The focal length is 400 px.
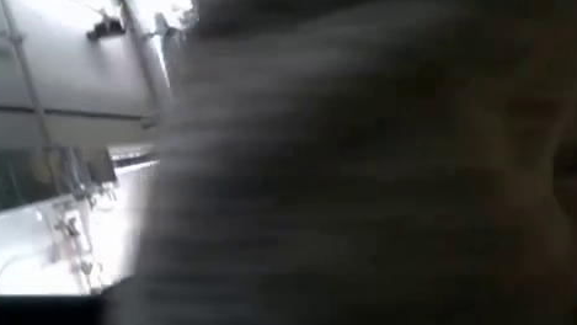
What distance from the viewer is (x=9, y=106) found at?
245.9cm

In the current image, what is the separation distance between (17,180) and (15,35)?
4.094ft

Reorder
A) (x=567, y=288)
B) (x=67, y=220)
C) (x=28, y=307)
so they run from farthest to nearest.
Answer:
(x=67, y=220), (x=567, y=288), (x=28, y=307)

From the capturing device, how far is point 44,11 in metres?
2.983

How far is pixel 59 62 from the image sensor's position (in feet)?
9.815

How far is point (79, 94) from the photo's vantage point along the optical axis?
3.095 m

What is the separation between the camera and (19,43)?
104.61 inches

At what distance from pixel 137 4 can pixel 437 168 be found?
4581 mm

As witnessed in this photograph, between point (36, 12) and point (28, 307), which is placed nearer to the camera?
point (28, 307)

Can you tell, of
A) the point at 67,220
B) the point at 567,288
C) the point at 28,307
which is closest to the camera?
the point at 28,307

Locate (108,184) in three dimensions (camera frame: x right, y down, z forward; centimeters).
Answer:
(-125.4, 14.9, 274.2)

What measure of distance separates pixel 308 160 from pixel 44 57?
11.217 ft

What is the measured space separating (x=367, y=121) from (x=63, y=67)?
3.506 meters

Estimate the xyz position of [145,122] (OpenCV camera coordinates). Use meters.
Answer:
(-1.412, -0.397, 3.873)

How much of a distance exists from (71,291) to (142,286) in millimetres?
3041

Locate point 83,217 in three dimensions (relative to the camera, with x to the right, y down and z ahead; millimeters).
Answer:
(-1421, 377, 2720)

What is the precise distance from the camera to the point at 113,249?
9.542 feet

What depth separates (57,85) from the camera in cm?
290.0

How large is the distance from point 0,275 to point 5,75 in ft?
4.115

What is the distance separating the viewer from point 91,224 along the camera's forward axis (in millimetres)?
2780

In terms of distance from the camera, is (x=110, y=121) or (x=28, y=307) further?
(x=110, y=121)

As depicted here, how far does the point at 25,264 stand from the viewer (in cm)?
237.3

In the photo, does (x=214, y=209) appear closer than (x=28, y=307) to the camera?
No
